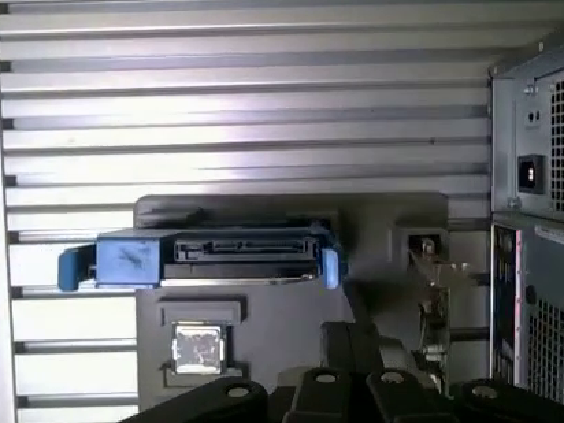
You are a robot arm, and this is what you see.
Operator: Need depth of point 195,237 from the camera. Give it in centimetres. Tell me briefly.
Robot: Roughly 23.8 cm from the viewpoint.
Operator: Need depth of point 89,260 from the camera. Give it in centimetres. Tell me briefly.
Robot: Roughly 23.2 cm from the viewpoint.
Operator: Need depth of point 28,393 from the camera. Give it in centimetres. Tell me briefly.
Robot: Roughly 39.9 cm from the viewpoint.
Operator: Need depth of point 351,351 from the camera. Give it in centimetres. Tell me briefly.
Robot: Roughly 14.6 cm from the viewpoint.
Operator: Need depth of point 143,273 from the camera. Give it in centimetres. Tell me briefly.
Robot: Roughly 22.5 cm from the viewpoint.
Operator: Need depth of point 364,6 from the camera. Give it in centimetres. Tell me briefly.
Robot: Roughly 36.5 cm from the viewpoint.
Operator: What's the depth of point 207,371 in this frame in centimetres? Answer in a sentence.
Robot: I'd estimate 37.3 cm.
